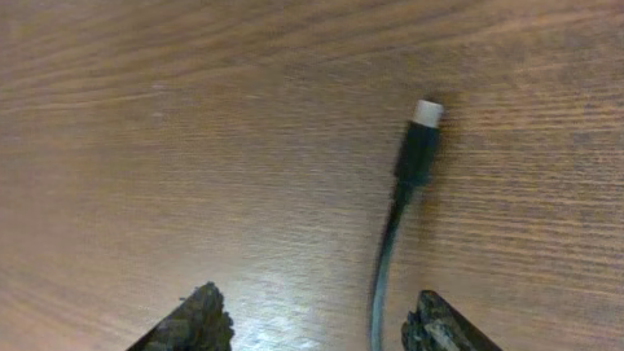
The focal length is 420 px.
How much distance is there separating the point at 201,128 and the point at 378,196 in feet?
0.309

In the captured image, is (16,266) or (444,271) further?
(16,266)

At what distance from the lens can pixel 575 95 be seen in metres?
0.106

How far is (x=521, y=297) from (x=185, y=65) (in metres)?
0.165

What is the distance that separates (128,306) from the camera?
0.273 metres

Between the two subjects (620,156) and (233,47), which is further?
(233,47)

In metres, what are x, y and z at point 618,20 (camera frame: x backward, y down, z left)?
(-0.097, -0.038, -0.074)

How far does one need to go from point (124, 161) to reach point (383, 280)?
0.168 m

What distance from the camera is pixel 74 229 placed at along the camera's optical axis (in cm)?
30.0

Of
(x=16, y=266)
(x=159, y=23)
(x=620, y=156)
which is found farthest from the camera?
(x=16, y=266)

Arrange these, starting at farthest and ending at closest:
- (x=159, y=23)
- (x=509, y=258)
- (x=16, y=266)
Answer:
(x=16, y=266) → (x=159, y=23) → (x=509, y=258)

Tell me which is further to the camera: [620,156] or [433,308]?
[620,156]

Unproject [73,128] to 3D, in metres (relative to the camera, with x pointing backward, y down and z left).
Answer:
(-0.273, -0.030, 0.155)

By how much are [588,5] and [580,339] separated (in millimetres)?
90

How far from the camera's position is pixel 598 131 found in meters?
0.105

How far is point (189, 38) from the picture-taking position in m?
0.189

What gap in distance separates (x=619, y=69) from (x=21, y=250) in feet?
1.430

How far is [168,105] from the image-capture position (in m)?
0.208

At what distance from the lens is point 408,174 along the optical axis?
5.12 inches

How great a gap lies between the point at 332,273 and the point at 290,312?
0.033 metres

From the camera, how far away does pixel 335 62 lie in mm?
146

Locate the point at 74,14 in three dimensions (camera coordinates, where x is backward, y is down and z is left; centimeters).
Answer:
(-24.4, -9.5, 14.0)

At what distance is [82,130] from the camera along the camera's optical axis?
0.870 ft
